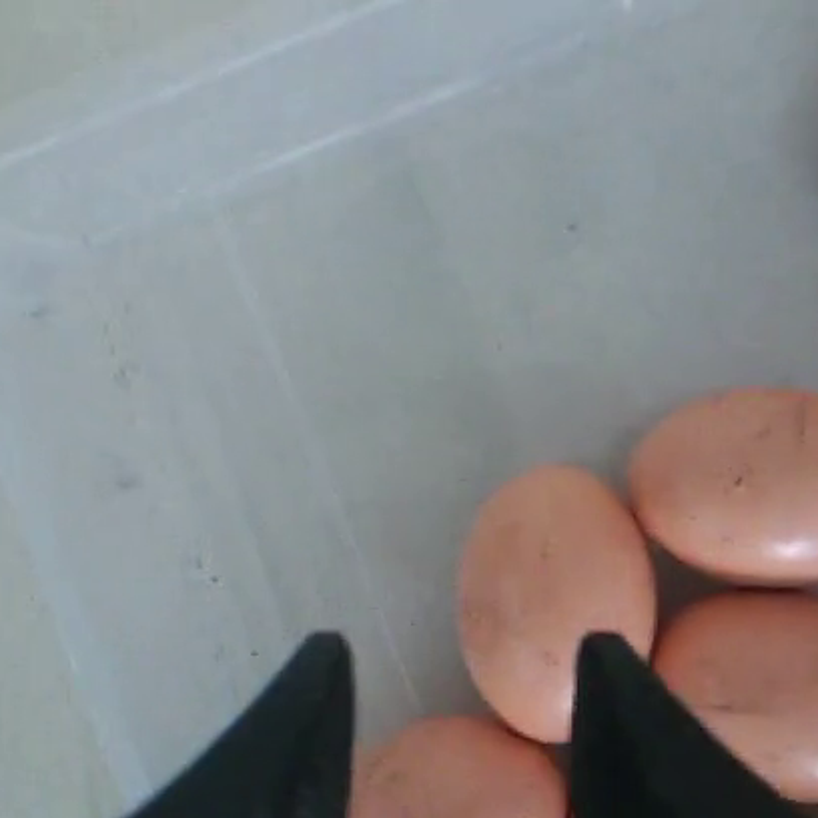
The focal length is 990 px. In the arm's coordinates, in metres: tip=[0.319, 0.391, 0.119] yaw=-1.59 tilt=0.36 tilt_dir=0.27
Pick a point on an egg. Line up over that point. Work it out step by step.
Egg: pixel (558, 566)
Spot straight below the gripper: (502, 596)
Gap right in the image ≈ 0.011 m
Gap up in the image ≈ 0.007 m
Image right, in the arm's axes = (cos(yaw), sin(yaw)) = (cos(-1.59), sin(-1.59)) = (-0.019, -1.000)
Image up, in the arm's axes = (-sin(yaw), cos(yaw)) = (1.000, -0.019)
Move = gap right × image right + gap up × image up = 0.011 × (-0.019, -1.000) + 0.007 × (1.000, -0.019) = (0.007, -0.011) m
Goal = tip + move = (0.319, 0.391) + (0.007, -0.011) = (0.326, 0.380) m
Length of the move = √(0.007² + (-0.011)²) = 0.013 m
Lined up before the move (within 0.02 m)? 0.013 < 0.02, so yes
